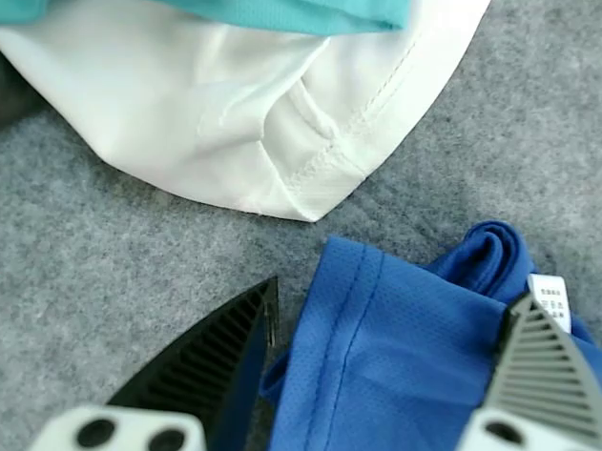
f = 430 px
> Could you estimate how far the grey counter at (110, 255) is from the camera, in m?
0.14 meters
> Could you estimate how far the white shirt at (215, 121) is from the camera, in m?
0.11 meters
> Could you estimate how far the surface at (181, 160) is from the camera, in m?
0.12 meters
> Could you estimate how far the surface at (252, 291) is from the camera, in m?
0.12 meters
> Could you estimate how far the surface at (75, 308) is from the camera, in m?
0.14 meters
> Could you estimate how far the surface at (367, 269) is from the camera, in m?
0.13 meters
